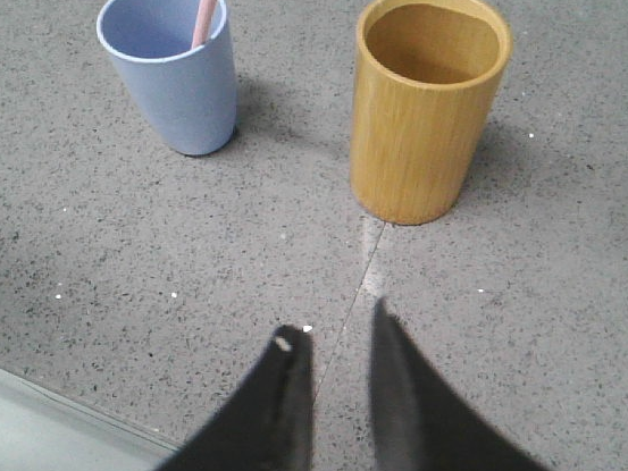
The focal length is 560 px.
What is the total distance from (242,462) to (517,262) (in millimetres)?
331

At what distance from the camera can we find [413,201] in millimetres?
358

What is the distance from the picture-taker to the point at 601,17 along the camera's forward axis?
487 millimetres

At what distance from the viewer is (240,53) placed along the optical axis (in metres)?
0.476

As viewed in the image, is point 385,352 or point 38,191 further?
point 38,191

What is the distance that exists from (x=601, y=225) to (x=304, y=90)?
24.3 cm

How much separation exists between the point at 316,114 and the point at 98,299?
0.209m

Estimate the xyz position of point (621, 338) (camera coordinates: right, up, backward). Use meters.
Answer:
(0.186, -0.062, -0.340)

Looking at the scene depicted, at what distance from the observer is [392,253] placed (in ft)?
1.228

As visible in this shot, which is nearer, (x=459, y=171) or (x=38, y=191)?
(x=459, y=171)

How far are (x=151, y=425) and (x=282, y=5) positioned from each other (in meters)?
0.371

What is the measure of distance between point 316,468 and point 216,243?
156 millimetres

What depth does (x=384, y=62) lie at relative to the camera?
339 mm

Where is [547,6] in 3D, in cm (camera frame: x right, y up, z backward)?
(21.2, 20.8, -49.7)

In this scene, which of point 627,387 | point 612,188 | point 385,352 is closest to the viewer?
point 385,352

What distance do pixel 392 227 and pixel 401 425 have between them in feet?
1.020

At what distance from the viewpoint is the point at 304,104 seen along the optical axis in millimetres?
444

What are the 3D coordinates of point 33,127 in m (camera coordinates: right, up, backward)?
(-0.218, 0.084, -0.440)

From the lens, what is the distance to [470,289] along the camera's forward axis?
35.9cm

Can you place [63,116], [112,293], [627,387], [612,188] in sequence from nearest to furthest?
[627,387] → [112,293] → [612,188] → [63,116]

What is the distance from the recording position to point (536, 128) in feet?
1.394

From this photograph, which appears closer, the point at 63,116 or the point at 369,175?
the point at 369,175

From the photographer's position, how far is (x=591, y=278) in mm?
361
